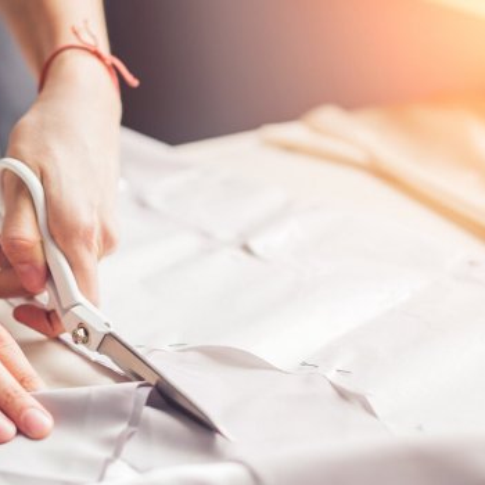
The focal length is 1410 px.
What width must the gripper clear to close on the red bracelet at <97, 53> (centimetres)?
6.2 centimetres

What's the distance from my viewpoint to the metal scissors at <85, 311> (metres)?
0.824 metres

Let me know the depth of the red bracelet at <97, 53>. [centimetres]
98.2 centimetres

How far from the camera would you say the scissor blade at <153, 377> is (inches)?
30.9 inches

